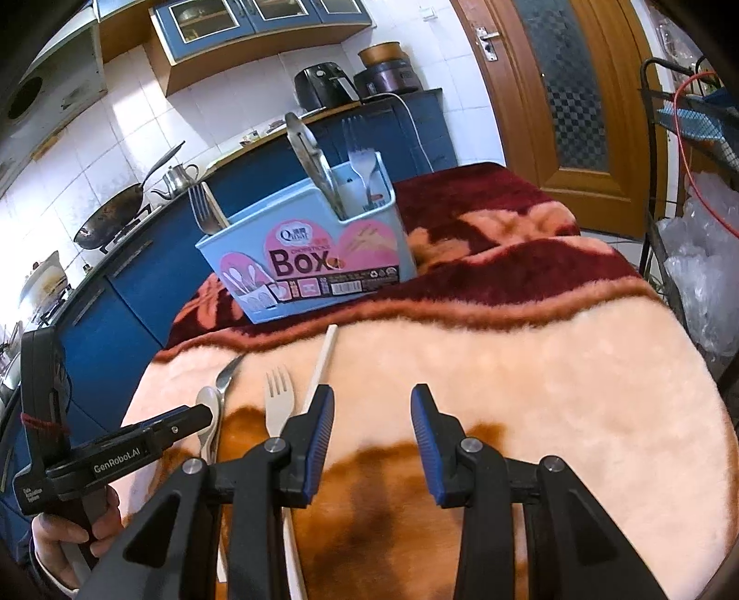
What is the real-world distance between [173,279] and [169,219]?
0.567 ft

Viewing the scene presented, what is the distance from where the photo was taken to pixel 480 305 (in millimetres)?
189

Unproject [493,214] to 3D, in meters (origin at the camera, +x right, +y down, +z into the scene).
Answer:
(0.135, -0.116, 0.273)

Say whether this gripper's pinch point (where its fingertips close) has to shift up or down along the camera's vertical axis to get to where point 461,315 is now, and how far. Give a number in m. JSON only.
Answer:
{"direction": "up", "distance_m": 0.040}

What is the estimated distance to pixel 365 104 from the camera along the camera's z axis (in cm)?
85.8

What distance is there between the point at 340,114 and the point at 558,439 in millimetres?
1098

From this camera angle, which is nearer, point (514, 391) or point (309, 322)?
point (514, 391)

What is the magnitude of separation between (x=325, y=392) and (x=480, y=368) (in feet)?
0.30

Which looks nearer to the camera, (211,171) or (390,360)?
(390,360)

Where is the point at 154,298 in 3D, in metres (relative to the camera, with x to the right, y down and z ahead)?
(-0.603, -0.060, 0.623)

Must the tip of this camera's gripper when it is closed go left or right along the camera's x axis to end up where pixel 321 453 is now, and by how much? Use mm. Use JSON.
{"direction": "left", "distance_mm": 18}

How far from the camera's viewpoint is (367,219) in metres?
0.21

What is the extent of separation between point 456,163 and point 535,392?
1571 millimetres

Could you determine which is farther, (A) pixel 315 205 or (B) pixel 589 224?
(B) pixel 589 224

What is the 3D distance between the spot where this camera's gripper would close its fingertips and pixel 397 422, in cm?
3.3

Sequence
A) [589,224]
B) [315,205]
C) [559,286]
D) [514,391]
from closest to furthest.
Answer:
[514,391]
[559,286]
[315,205]
[589,224]

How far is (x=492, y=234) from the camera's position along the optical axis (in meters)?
0.26

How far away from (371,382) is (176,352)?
29.6 centimetres

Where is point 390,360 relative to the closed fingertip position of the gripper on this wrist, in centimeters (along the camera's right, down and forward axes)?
(1.2, -1.0, 5.6)

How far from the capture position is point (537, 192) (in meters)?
0.28

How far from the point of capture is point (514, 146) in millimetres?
1009

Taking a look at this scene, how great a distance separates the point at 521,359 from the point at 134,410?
16.73 inches

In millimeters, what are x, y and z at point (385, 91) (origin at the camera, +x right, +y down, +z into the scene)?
(72, -1109, 1038)

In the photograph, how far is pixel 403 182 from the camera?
47.2cm

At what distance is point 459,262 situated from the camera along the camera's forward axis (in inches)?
9.01

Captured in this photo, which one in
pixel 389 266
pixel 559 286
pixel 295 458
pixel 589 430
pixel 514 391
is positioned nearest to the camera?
pixel 295 458

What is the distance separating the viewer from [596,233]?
100.9cm
